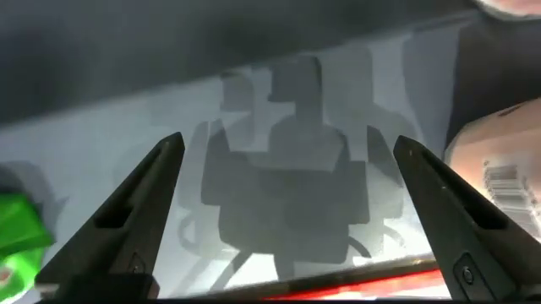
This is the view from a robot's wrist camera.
Depth reading at pixel (38, 105)?
a) 11.6 inches
b) 17.7 inches
c) 7.6 inches
c
Tell me how far into the scene pixel (423, 141) sits, measured from the camera.
a) 3.3 inches
b) 6.3 inches
c) 12.0 inches
b
Judging from the image, how far is pixel (38, 105) from pixel (324, 42)?
a) 17.1 inches
b) 7.9 inches
b
how far between pixel (211, 51) and pixel (344, 44)
a) 11.1 inches
b) 3.4 inches
c) 6.1 inches
b
How far does the camera sit from pixel (275, 118)?
a) 6.8 inches
b) 2.8 inches
c) 4.4 inches
a
Depth to pixel (344, 44), please.
a) 1.5 inches
b) 4.1 inches
c) 6.8 inches
d) 2.5 inches
c
